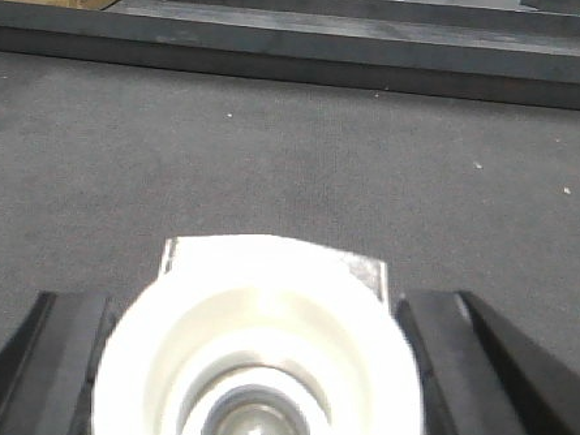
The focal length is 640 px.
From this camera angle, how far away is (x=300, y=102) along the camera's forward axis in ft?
2.833

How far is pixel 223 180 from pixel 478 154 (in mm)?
316

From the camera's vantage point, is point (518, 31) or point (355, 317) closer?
point (355, 317)

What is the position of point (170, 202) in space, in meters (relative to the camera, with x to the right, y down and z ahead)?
(-0.124, -0.015, 0.661)

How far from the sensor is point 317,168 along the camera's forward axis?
0.735 m

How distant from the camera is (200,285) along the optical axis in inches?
3.93

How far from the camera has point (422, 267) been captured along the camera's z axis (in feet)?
2.025

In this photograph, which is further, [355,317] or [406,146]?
[406,146]

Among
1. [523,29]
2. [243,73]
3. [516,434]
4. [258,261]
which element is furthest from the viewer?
[523,29]

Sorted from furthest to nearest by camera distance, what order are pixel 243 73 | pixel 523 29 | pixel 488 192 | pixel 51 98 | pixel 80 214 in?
pixel 523 29 → pixel 243 73 → pixel 51 98 → pixel 488 192 → pixel 80 214

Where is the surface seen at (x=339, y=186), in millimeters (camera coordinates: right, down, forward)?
(54, -34, 711)

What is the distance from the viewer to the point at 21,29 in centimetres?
87.1

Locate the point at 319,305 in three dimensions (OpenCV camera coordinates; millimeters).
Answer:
(5, 13, 101)

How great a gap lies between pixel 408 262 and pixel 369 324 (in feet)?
1.757

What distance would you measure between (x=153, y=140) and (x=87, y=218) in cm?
16.0

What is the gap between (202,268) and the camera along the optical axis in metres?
0.102

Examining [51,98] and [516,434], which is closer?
[516,434]

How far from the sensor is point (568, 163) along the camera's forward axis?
793 millimetres

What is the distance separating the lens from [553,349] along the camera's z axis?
552 millimetres

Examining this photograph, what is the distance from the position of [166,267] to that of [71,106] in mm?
755

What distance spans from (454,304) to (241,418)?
38mm

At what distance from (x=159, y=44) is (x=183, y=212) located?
0.341 m

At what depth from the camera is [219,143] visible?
759mm
